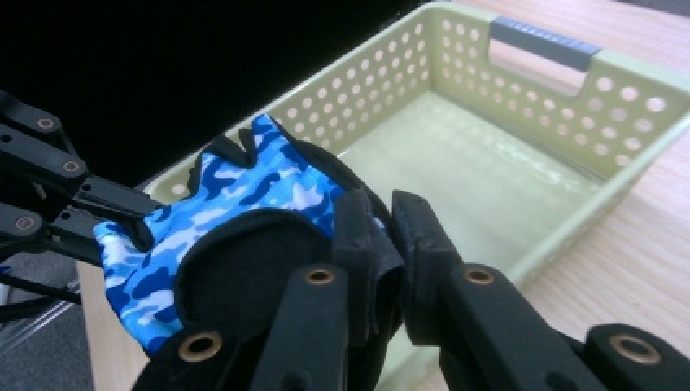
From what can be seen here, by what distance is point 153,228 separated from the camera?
0.393ft

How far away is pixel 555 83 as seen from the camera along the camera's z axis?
1.041 ft

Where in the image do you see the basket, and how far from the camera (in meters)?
(570, 123), 0.253 meters

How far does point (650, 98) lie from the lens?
0.666 ft

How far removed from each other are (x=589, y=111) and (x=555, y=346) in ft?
0.793

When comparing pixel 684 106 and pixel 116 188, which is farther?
pixel 684 106

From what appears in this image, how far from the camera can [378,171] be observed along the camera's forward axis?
1.019ft

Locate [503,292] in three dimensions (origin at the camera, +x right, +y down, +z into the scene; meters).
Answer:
(0.030, 0.018, 0.065)

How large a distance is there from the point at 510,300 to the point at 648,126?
0.222m

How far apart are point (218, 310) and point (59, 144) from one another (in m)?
0.117

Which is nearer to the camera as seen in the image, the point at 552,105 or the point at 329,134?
the point at 552,105

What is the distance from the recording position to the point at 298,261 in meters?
0.094

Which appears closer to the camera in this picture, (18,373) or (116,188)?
(116,188)

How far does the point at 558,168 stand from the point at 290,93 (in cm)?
21.3

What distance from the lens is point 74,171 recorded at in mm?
140

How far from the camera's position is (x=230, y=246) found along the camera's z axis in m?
0.096

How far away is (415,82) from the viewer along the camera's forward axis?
337mm

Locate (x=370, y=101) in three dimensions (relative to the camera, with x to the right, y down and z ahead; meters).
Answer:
(0.024, -0.086, 0.320)
